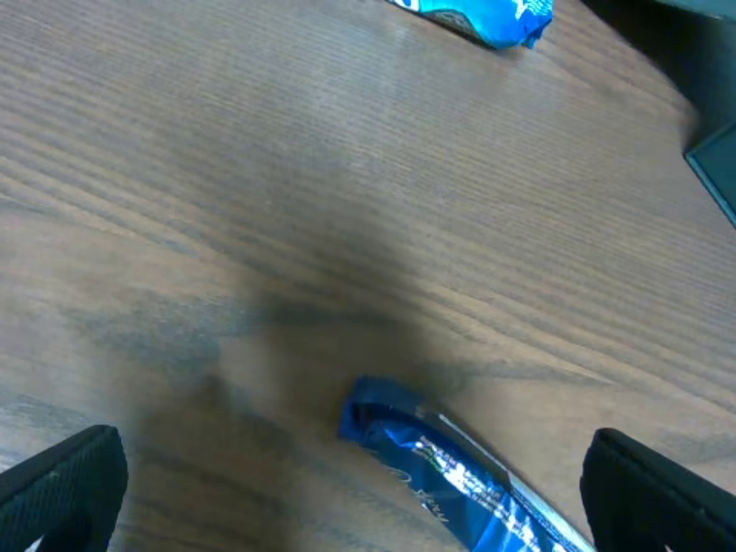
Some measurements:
Q1. How far forward must the end effector still travel before its fingertips come level with the blue-edged packet at [474, 496]?
Options: 3 cm | 24 cm | 6 cm | 12 cm
A1. 6 cm

Q2. Please state the horizontal and vertical adjustment that aligns the gripper's axis with the blue-edged packet at [474, 496].
Options: left 5 cm, up 8 cm | left 5 cm, down 8 cm | right 5 cm, down 8 cm | right 5 cm, up 8 cm
A2. right 5 cm, down 8 cm

